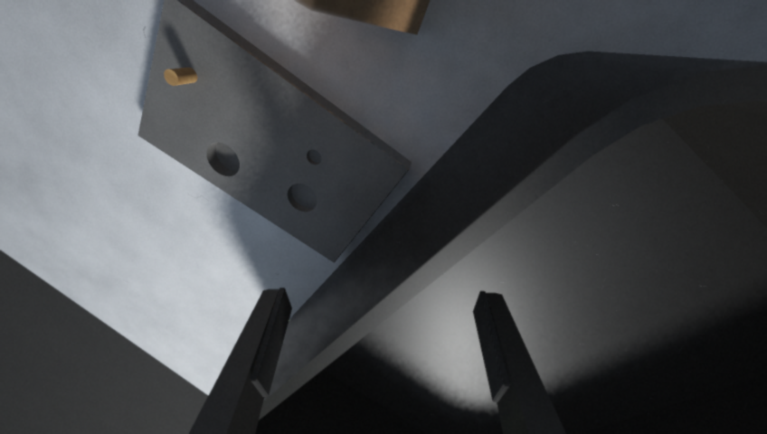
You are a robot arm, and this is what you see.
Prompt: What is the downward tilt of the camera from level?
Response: about 59 degrees

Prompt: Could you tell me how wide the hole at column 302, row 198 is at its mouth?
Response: about 16 mm

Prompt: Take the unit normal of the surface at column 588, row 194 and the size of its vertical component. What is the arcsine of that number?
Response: about 90 degrees

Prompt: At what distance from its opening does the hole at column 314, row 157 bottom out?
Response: about 3 mm

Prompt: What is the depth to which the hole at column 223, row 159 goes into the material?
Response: about 7 mm

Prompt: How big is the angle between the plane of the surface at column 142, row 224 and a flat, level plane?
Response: about 0 degrees

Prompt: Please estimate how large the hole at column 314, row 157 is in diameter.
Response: about 7 mm

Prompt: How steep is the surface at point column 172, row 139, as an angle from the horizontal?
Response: about 0 degrees

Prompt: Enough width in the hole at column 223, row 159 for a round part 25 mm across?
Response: no

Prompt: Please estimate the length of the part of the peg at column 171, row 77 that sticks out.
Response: about 11 mm

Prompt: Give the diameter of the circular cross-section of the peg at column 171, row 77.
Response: about 6 mm

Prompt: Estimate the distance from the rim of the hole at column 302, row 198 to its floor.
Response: about 5 mm

